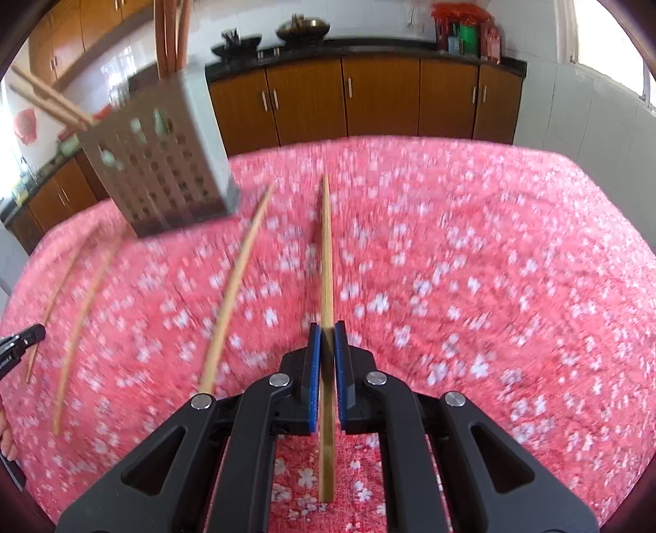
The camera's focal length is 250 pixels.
Q1. Along the viewing direction, how far away is the spot at pixel (338, 191)?
A1. ~237 mm.

Q2. Depth reading at the spot at pixel (510, 139)?
A2. ~1240 mm.

Q3. From the camera, how far is the spot at pixel (442, 350)?
A3. ~123 mm.

